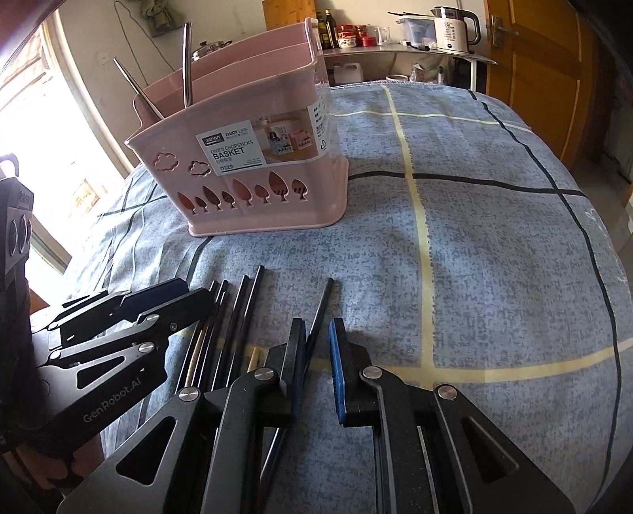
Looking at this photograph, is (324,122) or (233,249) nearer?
(324,122)

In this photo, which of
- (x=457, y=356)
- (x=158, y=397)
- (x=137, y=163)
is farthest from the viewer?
(x=137, y=163)

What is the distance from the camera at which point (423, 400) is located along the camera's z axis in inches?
2.67

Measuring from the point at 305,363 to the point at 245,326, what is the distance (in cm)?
4.5

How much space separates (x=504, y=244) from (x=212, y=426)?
0.612ft

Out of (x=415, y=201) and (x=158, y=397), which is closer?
(x=158, y=397)

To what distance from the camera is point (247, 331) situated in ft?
0.454

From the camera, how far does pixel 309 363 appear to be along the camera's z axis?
120mm

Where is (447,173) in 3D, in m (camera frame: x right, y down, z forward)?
(0.114, -0.079, 0.177)

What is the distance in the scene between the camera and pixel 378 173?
0.193 m

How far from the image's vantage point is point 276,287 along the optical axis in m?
0.152

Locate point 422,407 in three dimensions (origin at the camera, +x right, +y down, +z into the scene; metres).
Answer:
(0.036, 0.047, 0.065)

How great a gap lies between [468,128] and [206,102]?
0.285m

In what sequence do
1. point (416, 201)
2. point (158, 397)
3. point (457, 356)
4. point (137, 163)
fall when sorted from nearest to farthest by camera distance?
point (457, 356)
point (158, 397)
point (416, 201)
point (137, 163)

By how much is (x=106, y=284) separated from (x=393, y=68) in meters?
1.627

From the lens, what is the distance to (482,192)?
6.19 inches

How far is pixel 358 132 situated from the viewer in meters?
0.244

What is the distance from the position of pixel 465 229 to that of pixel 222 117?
16.8 cm

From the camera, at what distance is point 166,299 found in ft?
0.493

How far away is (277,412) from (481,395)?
9.8 cm

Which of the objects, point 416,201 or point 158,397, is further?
point 416,201

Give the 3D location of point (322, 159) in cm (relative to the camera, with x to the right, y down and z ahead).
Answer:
(0.5, -6.5, 14.0)

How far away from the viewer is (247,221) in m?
0.186
